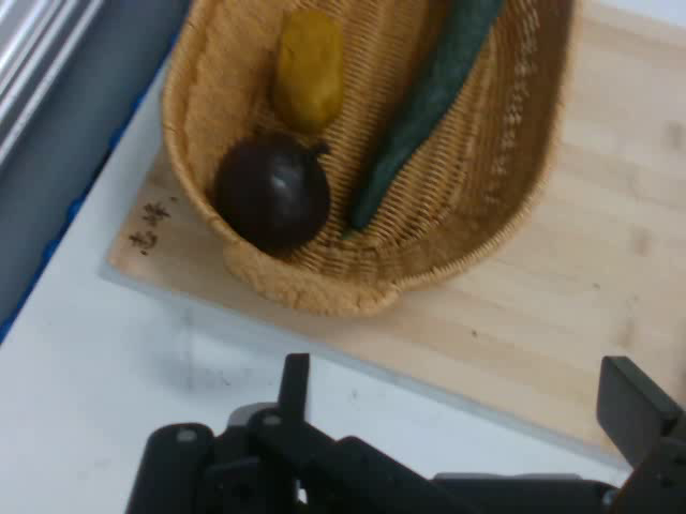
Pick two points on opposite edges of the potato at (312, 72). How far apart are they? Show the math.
True size ≈ 4.9 cm
Endpoints: (274, 72), (343, 72)
Size in pixels = 343 − 274 = 69 px
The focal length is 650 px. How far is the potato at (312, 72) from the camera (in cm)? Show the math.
Distance from the camera = focal length × true size ÷ size in pixels = 650 × 4.9 ÷ 69 = 46.2 cm
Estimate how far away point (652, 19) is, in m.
0.55
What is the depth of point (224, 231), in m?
0.40
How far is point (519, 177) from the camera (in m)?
0.45
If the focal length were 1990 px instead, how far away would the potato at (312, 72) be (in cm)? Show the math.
Distance from the camera = focal length × true size ÷ size in pixels = 1990 × 4.9 ÷ 69 = 141.3 cm
